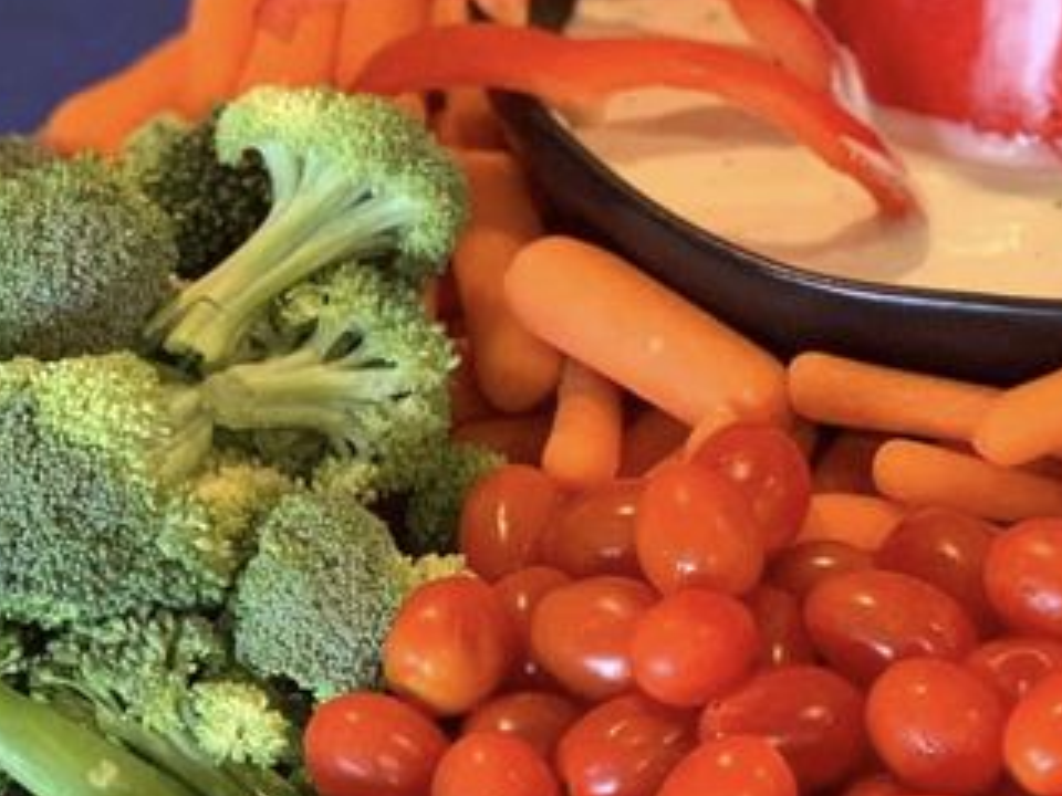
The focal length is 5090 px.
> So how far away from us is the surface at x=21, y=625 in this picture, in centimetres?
95.5
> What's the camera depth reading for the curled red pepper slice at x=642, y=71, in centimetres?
103.0
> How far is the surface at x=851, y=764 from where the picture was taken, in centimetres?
92.2
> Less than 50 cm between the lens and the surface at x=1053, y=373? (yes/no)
No
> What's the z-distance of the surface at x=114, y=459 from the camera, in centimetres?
94.1
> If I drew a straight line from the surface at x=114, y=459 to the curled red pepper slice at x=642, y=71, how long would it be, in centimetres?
14.8
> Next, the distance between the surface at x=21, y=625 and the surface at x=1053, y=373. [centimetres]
20.4
